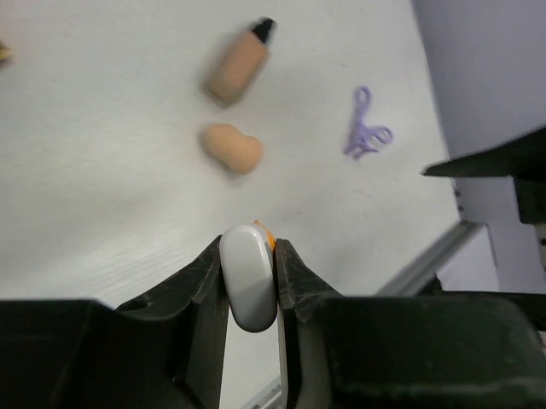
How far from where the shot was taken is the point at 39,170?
0.805ft

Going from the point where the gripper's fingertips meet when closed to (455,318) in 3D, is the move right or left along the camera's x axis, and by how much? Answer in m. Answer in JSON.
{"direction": "right", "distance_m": 0.024}

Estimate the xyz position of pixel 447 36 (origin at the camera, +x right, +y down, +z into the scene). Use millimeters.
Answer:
(301, -285, 550)

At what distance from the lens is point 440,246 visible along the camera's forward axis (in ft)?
1.815

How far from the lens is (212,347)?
10.0 centimetres

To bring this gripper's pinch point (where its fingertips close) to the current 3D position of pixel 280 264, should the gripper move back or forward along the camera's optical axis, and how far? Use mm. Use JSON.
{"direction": "back", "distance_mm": 41}

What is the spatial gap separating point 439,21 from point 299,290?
0.636 meters

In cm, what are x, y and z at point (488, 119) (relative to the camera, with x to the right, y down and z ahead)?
(37.2, -14.8, 55.6)

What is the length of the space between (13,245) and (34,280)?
0.096ft

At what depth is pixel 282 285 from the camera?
92 mm

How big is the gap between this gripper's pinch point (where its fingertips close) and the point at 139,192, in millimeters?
173

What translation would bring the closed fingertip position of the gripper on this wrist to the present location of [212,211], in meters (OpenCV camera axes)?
(-0.047, -0.013, 0.174)

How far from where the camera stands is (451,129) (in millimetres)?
601

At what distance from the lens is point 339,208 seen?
1.374 feet

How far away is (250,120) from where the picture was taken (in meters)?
0.348

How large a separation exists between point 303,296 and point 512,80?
0.608 metres

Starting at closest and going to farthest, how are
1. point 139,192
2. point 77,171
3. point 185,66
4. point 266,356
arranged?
point 77,171
point 139,192
point 185,66
point 266,356

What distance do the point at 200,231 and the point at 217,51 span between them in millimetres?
177

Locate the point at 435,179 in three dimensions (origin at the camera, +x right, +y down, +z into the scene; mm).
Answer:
(277, -47, 545)

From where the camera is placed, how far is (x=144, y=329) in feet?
0.155

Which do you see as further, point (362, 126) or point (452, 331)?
point (362, 126)

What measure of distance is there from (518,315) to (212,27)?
35.5 cm

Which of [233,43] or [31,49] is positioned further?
[233,43]

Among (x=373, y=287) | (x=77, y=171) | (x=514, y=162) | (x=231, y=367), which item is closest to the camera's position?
(x=514, y=162)

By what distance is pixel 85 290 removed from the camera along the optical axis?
0.262 meters

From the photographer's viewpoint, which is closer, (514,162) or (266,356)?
(514,162)

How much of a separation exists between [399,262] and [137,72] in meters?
0.416
